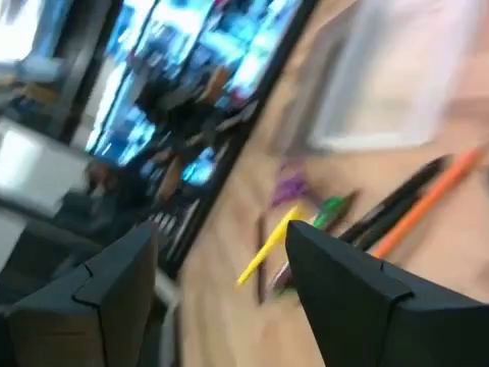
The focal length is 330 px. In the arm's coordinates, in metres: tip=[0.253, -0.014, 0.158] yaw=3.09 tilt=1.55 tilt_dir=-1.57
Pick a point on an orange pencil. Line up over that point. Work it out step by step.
Orange pencil: pixel (470, 158)
Spot straight below the gripper: right of the picture
Offset right in the picture ≈ 0.058 m, after correcting for the viewing angle (in raw pixels, the point is left of the landing spot)
Offset up in the picture ≈ 0.126 m
Picture right, in the arm's axes = (cos(yaw), sin(yaw)) = (cos(3.09), sin(3.09)) = (-0.999, 0.052)
Picture up, in the arm's axes = (-sin(yaw), cos(yaw)) = (-0.052, -0.999)
Move = offset right * picture right + offset up * picture up = 0.058 * (-0.999, 0.052) + 0.126 * (-0.052, -0.999) = (-0.064, -0.123) m
New position = tip + move = (0.253, -0.014) + (-0.064, -0.123) = (0.189, -0.137) m
Distance to move = sqrt((-0.064)^2 + (-0.123)^2) = 0.139 m
Already lined up (within 0.02 m)? 0.139 >= 0.02, so no
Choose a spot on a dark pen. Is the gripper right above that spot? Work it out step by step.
Dark pen: pixel (425, 174)
Spot straight below the gripper: right of the picture
Offset right in the picture ≈ 0.034 m, after correcting for the viewing angle (in raw pixels, the point is left of the landing spot)
Offset up in the picture ≈ 0.145 m
Picture right, in the arm's axes = (cos(yaw), sin(yaw)) = (cos(3.09), sin(3.09)) = (-0.999, 0.052)
Picture up, in the arm's axes = (-sin(yaw), cos(yaw)) = (-0.052, -0.999)
Move = offset right * picture right + offset up * picture up = 0.034 * (-0.999, 0.052) + 0.145 * (-0.052, -0.999) = (-0.042, -0.143) m
New position = tip + move = (0.253, -0.014) + (-0.042, -0.143) = (0.211, -0.157) m
Distance to move = sqrt((-0.042)^2 + (-0.143)^2) = 0.149 m
Lined up (within 0.02 m)? 0.149 >= 0.02, so no
